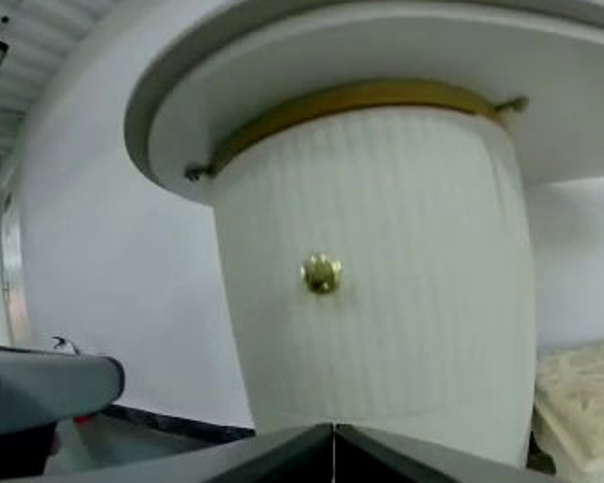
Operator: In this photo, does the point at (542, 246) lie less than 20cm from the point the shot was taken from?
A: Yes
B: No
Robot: B
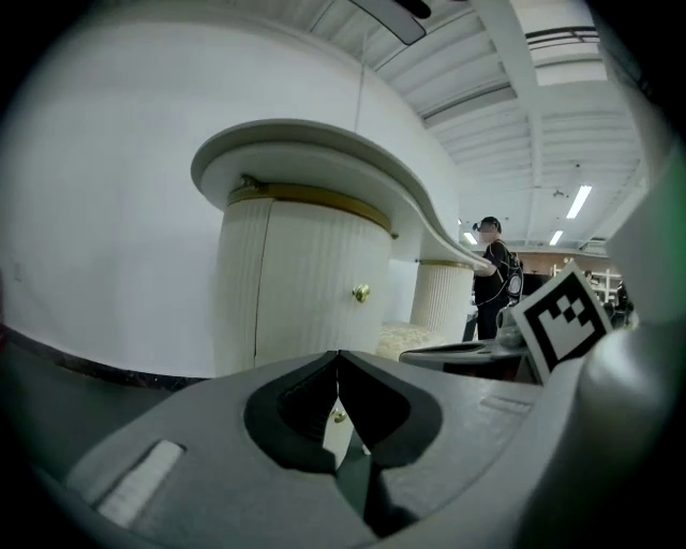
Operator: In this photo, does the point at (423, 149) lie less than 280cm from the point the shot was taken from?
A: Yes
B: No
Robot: A
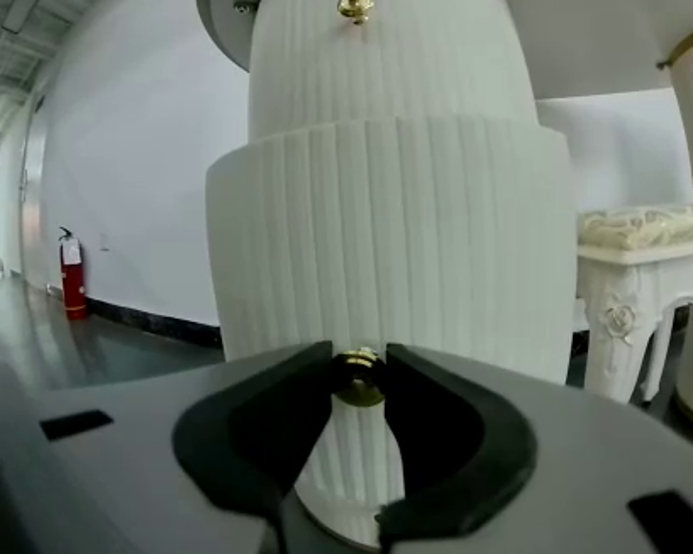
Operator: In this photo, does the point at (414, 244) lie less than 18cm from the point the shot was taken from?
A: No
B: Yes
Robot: B
